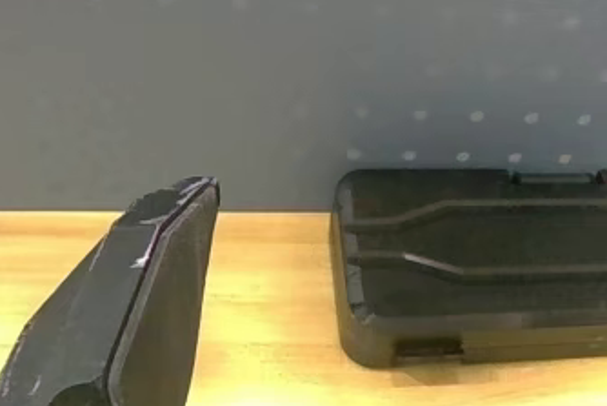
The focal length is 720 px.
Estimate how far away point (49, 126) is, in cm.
27.9
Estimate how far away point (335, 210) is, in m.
0.301
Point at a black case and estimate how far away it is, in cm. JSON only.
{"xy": [478, 264], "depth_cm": 28.1}
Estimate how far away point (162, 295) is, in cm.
9.8
